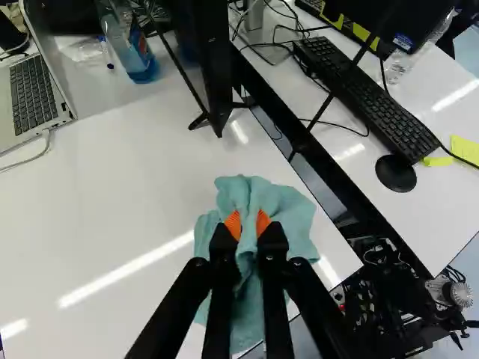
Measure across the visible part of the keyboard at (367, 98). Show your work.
True size ~ 42.8 cm
Edges: (308, 39), (425, 156)
Size in the image = sqrt((425 - 308)**2 + (156 - 39)**2) = 165 px
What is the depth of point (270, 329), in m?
0.085
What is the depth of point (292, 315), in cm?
29.1
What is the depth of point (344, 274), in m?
0.316
